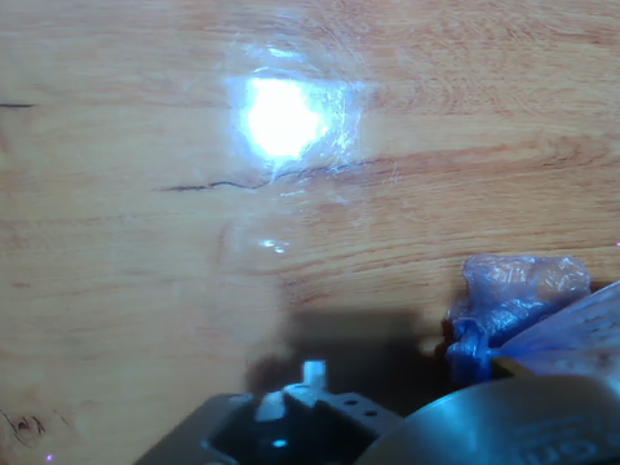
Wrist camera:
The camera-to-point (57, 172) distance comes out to forty-one centimetres.
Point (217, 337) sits forty-two centimetres from the camera.
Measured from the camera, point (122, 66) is forty-one centimetres away.
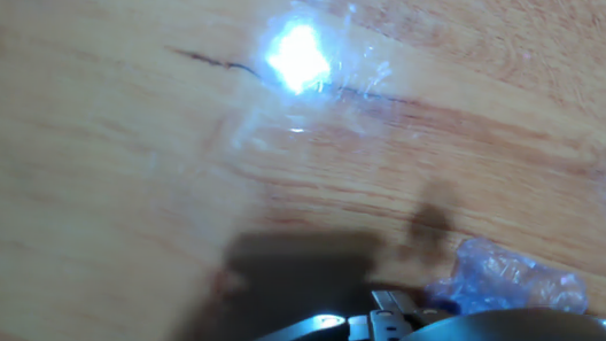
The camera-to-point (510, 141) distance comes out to thirty-four centimetres.
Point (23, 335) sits thirty-four centimetres from the camera.
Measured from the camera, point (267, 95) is thirty-four centimetres away.
